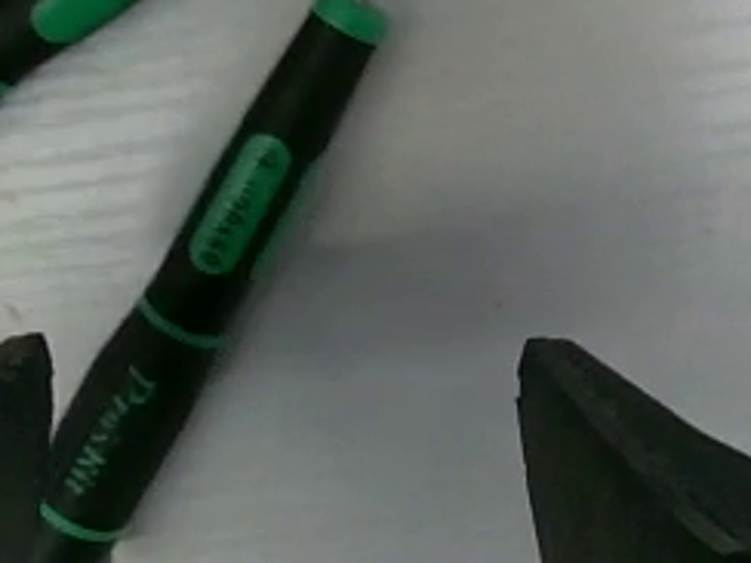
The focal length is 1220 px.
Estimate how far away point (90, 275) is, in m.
0.177
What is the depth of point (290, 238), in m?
0.170
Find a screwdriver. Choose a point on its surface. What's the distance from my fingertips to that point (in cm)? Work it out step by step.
Where the fingertips would meet: at (278, 383), depth: about 14.9 cm
Screwdriver: at (140, 392), depth: about 16.7 cm
Ahead = object depth - fingertip depth = 16.7 - 14.9 = 1.8 cm
Right of the fingertips: about -1.9 cm
Down from the fingertips: about 0.4 cm
Total distance = sqrt(ahead^2 + right^2 + down^2) = sqrt(1.8^2 + (-1.9)^2 + 0.4^2) = 2.6 cm
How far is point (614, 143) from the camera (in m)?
0.159
